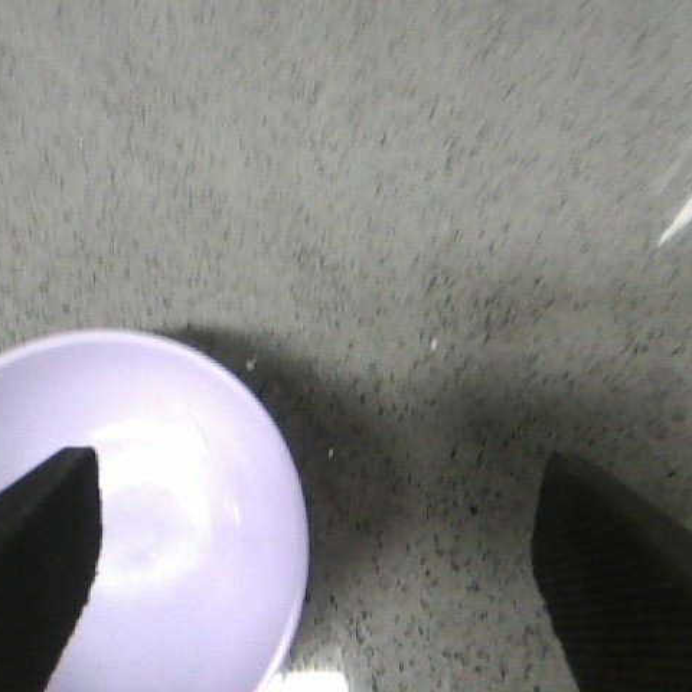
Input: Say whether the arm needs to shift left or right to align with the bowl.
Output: left
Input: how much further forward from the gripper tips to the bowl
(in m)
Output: 0.097 m
